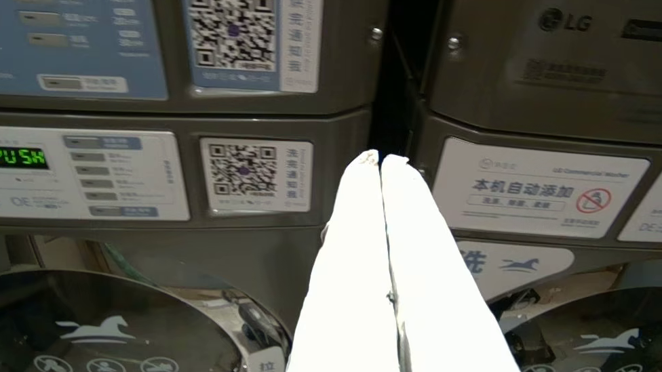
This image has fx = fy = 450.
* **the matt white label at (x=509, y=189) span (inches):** 7.5
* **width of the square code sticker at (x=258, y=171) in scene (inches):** 3.9
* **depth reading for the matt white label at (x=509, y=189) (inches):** 17.4
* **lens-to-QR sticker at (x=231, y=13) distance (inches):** 12.9
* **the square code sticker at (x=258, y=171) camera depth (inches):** 16.8
